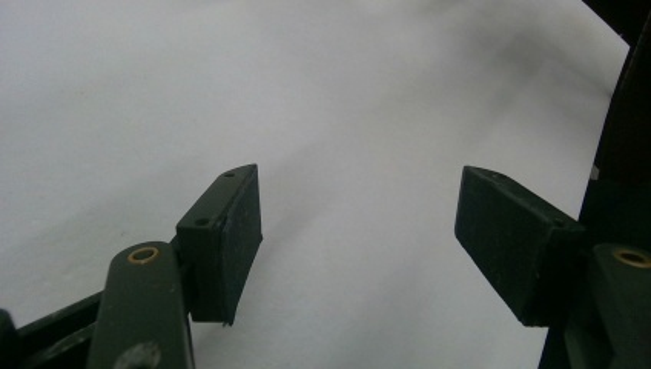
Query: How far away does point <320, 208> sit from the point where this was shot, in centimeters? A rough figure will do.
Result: 17 centimeters
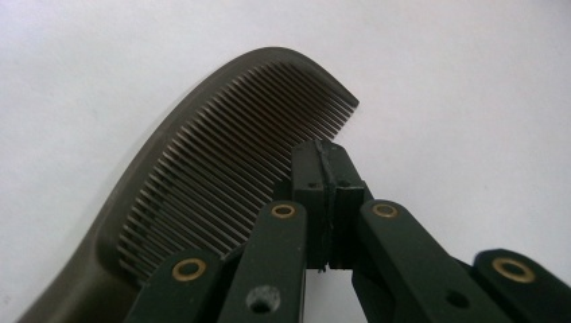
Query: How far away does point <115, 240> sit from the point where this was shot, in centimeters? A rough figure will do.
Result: 8 centimeters
